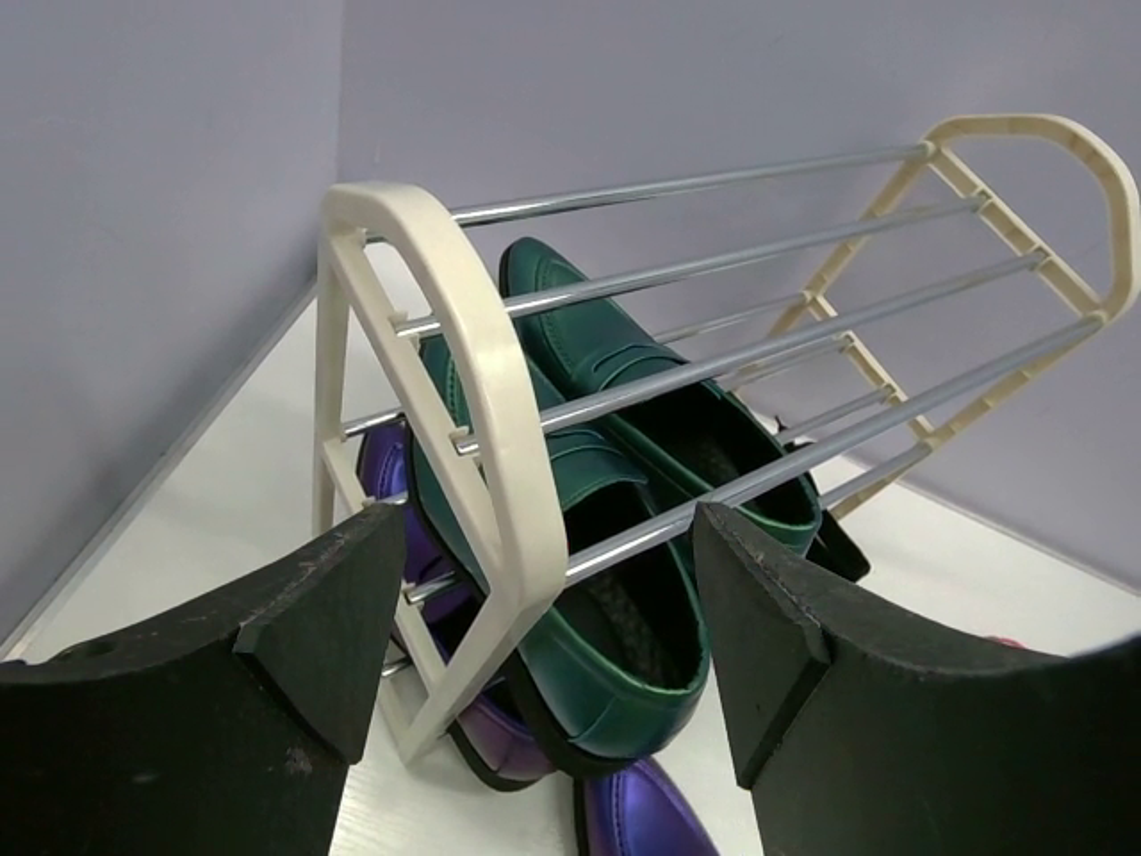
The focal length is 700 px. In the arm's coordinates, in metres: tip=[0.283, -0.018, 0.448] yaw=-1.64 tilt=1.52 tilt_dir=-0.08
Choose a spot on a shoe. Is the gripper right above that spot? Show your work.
Shoe: pixel (690, 437)
Spot straight below the gripper: (373, 813)
Offset right in the picture ≈ 0.138 m
Offset up in the picture ≈ 0.176 m
Picture right, in the arm's axes = (cos(yaw), sin(yaw)) = (cos(-1.64), sin(-1.64)) = (-0.069, -0.998)
Picture up, in the arm's axes = (-sin(yaw), cos(yaw)) = (0.998, -0.069)
Move = offset right * picture right + offset up * picture up = 0.138 * (-0.069, -0.998) + 0.176 * (0.998, -0.069) = (0.166, -0.150) m
Target = tip + move = (0.283, -0.018) + (0.166, -0.150) = (0.449, -0.168) m
Length of the move = sqrt(0.166^2 + (-0.150)^2) = 0.224 m
Lined up (within 0.02 m)? 0.224 >= 0.02, so no
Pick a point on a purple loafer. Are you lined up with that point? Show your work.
Purple loafer: pixel (492, 740)
Spot straight below the gripper: (373, 813)
Offset right in the picture ≈ 0.060 m
Offset up in the picture ≈ 0.029 m
Picture right, in the arm's axes = (cos(yaw), sin(yaw)) = (cos(-1.64), sin(-1.64)) = (-0.069, -0.998)
Picture up, in the arm's axes = (-sin(yaw), cos(yaw)) = (0.998, -0.069)
Move = offset right * picture right + offset up * picture up = 0.060 * (-0.069, -0.998) + 0.029 * (0.998, -0.069) = (0.025, -0.062) m
Target = tip + move = (0.283, -0.018) + (0.025, -0.062) = (0.308, -0.080) m
Length of the move = sqrt(0.025^2 + (-0.062)^2) = 0.067 m
Lined up (within 0.02 m)? 0.067 >= 0.02, so no
